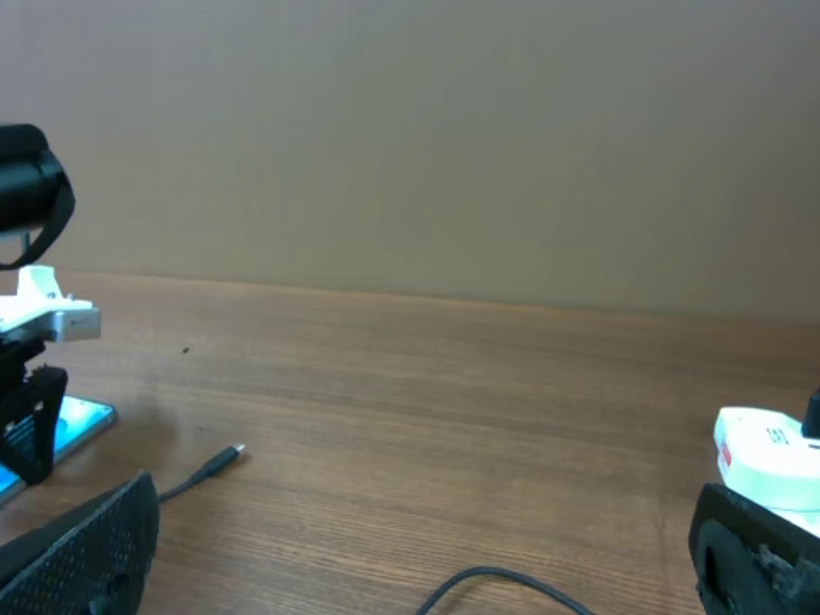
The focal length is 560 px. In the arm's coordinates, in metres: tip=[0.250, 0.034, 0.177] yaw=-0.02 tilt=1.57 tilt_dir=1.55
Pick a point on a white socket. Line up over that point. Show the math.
White socket: pixel (788, 462)
Where the gripper would land: below the picture
Offset right in the picture ≈ 0.198 m
Offset up in the picture ≈ 0.169 m
Picture right, in the arm's axes = (cos(yaw), sin(yaw)) = (cos(-0.02), sin(-0.02)) = (1.000, -0.020)
Picture up, in the arm's axes = (-sin(yaw), cos(yaw)) = (0.020, 1.000)
Move = offset right · picture right + offset up · picture up = 0.198 · (1.000, -0.020) + 0.169 · (0.020, 1.000) = (0.201, 0.165) m
Target = tip + move = (0.250, 0.034) + (0.201, 0.165) = (0.451, 0.199) m
Distance to move = √(0.201² + 0.165²) = 0.260 m
Already lined up (within 0.02 m)? 0.260 ≥ 0.02, so no
